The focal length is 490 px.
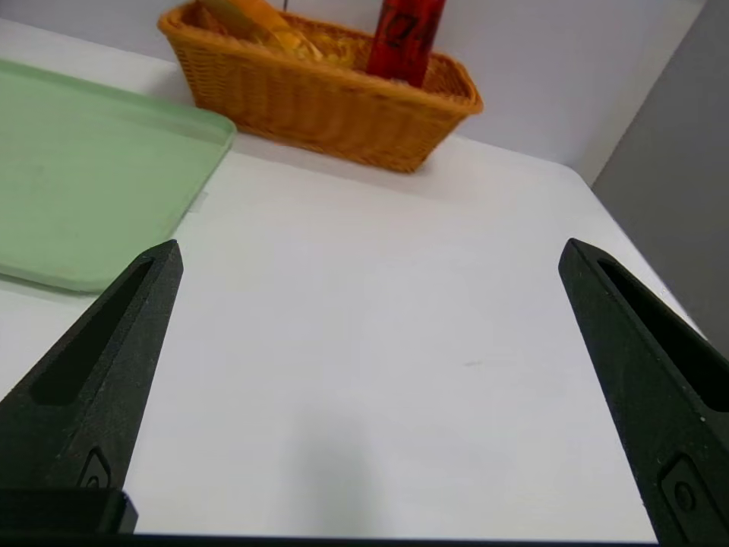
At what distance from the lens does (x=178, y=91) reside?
0.51m

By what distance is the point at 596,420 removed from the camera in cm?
28.3

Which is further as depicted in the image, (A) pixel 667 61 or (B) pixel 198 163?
(A) pixel 667 61

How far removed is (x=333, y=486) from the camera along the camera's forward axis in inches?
8.06

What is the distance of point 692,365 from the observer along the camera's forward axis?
0.283 feet

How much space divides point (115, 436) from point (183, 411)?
0.476 feet

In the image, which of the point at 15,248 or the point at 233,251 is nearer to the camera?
the point at 15,248

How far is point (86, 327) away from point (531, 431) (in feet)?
0.78

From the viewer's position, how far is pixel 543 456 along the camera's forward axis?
9.86 inches

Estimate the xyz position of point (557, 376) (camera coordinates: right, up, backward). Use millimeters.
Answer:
(115, -62, -304)

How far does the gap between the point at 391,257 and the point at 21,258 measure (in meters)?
0.23

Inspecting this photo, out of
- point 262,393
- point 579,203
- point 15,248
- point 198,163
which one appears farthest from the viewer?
point 579,203

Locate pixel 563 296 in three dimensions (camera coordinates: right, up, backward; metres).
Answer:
(0.148, -0.017, -0.381)

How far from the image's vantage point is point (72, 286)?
248 millimetres

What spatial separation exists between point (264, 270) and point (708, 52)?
62.5 centimetres

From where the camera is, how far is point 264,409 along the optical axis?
0.743ft

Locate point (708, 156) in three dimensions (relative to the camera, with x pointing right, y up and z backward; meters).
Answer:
(0.448, 0.153, -0.677)

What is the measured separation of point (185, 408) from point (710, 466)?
0.639ft

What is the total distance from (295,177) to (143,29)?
0.32m

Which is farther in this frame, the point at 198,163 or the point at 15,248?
the point at 198,163

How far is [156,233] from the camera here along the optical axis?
12.01 inches

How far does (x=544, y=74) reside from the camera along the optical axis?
0.59m

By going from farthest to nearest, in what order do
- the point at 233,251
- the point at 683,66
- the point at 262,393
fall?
the point at 683,66, the point at 233,251, the point at 262,393
